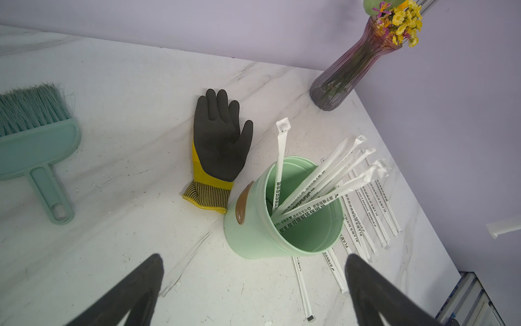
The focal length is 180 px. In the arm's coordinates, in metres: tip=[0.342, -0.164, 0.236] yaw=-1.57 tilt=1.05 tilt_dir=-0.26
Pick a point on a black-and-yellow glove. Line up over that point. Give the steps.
Black-and-yellow glove: at (221, 146)
Going straight down, the gripper lands at: (197, 271)
Offset right in the picture ≈ 0.012 m
Offset up in the picture ≈ 0.193 m
Picture right, in the arm's axes = (cos(yaw), sin(yaw)) = (cos(-1.57), sin(-1.57)) = (0.001, -1.000)
Picture up, in the arm's axes = (-sin(yaw), cos(yaw)) = (1.000, 0.001)
Move = offset right × picture right + offset up × picture up = 0.012 × (0.001, -1.000) + 0.193 × (1.000, 0.001) = (0.193, -0.012) m
Goal = tip + move = (0.342, -0.164) + (0.193, -0.012) = (0.535, -0.176) m
Length of the move = √(0.193² + (-0.012)²) = 0.193 m
Lined up before moving (within 0.02 m)? 0.193 ≥ 0.02, so no
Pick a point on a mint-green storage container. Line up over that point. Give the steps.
Mint-green storage container: at (254, 238)
Going straight down, the gripper lands at: (197, 271)
Offset right in the picture ≈ 0.048 m
Offset up in the picture ≈ 0.031 m
Picture right, in the arm's axes = (cos(yaw), sin(yaw)) = (cos(-1.57), sin(-1.57)) = (0.001, -1.000)
Picture up, in the arm's axes = (-sin(yaw), cos(yaw)) = (1.000, 0.001)
Move = offset right × picture right + offset up × picture up = 0.048 × (0.001, -1.000) + 0.031 × (1.000, 0.001) = (0.031, -0.048) m
Goal = tip + move = (0.342, -0.164) + (0.031, -0.048) = (0.373, -0.212) m
Length of the move = √(0.031² + (-0.048)²) = 0.057 m
Lined up before moving (within 0.02 m)? 0.057 ≥ 0.02, so no
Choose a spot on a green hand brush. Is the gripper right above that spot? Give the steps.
Green hand brush: at (40, 135)
Going straight down, the gripper lands at: (197, 271)
Offset right in the picture ≈ -0.233 m
Offset up in the picture ≈ 0.151 m
Picture right, in the arm's axes = (cos(yaw), sin(yaw)) = (cos(-1.57), sin(-1.57)) = (0.001, -1.000)
Picture up, in the arm's axes = (-sin(yaw), cos(yaw)) = (1.000, 0.001)
Move = offset right × picture right + offset up × picture up = -0.233 × (0.001, -1.000) + 0.151 × (1.000, 0.001) = (0.151, 0.233) m
Goal = tip + move = (0.342, -0.164) + (0.151, 0.233) = (0.493, 0.069) m
Length of the move = √(0.151² + 0.233²) = 0.278 m
Lined up (within 0.02 m)? 0.278 ≥ 0.02, so no
